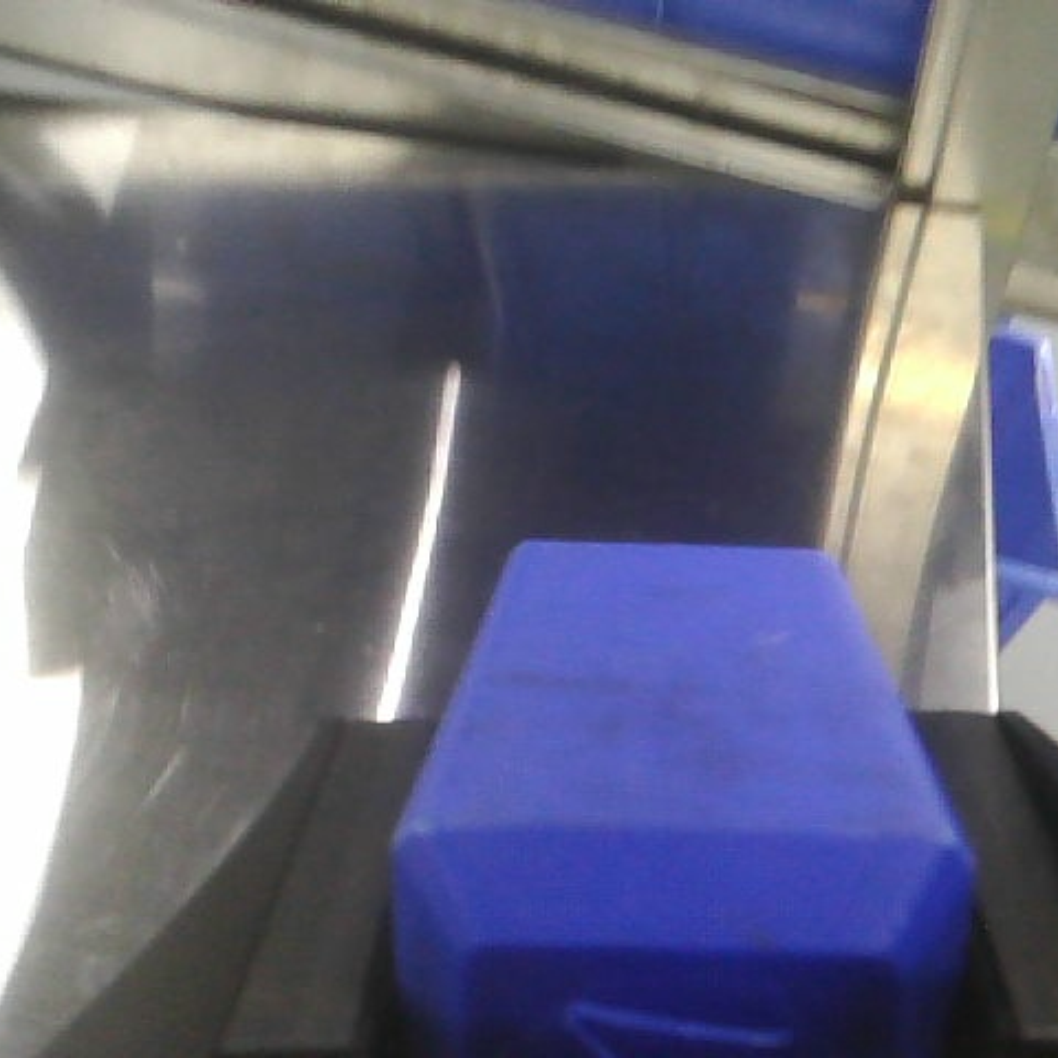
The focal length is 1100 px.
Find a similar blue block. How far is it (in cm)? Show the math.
Pixel: (677, 838)
Edge pixels: (411, 800), (944, 800)
Size in pixels = 944 - 411 = 533 px
True size: about 3.7 cm
Depth = focal length * true size / size in pixels = 1100 * 3.7 / 533 = 7.6 cm
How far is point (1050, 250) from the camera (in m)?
0.585
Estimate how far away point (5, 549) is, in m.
0.352
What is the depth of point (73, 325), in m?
0.438
